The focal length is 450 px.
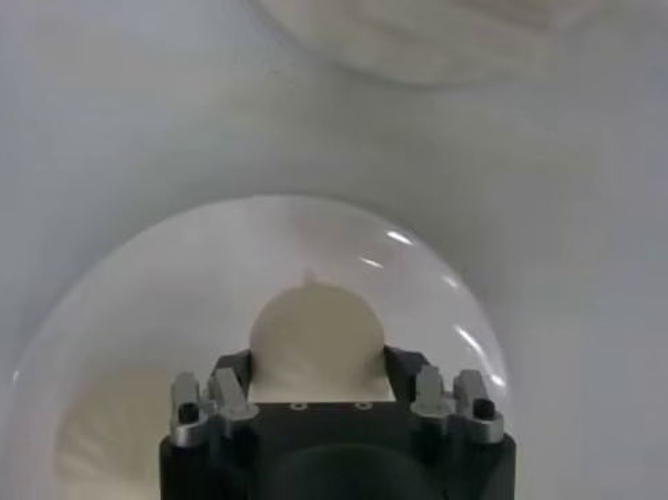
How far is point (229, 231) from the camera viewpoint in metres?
0.260

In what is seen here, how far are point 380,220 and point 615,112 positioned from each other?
0.226 metres

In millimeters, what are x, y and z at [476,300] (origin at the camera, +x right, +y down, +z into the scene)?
(102, 37, 332)

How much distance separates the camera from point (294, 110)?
0.294m

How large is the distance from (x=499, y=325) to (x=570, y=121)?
0.535 feet

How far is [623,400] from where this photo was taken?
1.214 ft

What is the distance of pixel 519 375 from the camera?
0.341m

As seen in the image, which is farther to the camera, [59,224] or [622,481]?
[622,481]

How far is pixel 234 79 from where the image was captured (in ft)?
0.930

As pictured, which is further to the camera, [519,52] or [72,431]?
[519,52]

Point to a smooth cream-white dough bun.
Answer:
[317, 340]

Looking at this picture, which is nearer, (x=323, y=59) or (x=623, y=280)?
(x=323, y=59)

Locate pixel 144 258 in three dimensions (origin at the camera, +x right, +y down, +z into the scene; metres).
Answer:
(-0.107, 0.005, 0.248)

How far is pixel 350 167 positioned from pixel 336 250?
0.060m

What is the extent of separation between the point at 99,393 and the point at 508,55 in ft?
1.164

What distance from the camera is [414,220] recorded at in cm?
31.8

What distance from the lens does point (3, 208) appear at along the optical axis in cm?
24.5

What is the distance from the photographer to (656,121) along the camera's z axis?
1.227ft
